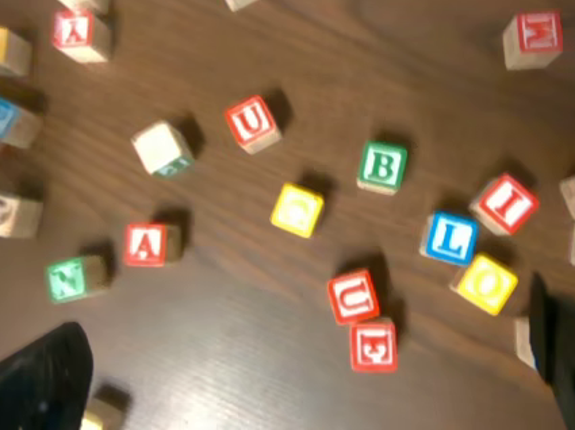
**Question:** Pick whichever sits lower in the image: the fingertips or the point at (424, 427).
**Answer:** The point at (424, 427)

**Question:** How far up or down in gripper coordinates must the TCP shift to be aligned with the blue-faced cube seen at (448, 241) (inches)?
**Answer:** 3.4 down

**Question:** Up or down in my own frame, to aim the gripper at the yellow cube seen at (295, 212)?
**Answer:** down

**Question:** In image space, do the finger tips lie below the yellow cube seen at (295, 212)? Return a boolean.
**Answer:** True

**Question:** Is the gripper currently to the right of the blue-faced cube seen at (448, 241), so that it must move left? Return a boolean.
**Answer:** False

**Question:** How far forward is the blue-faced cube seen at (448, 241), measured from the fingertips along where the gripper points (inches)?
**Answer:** 7.2

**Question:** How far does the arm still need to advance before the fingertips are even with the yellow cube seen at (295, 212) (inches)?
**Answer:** 8.0

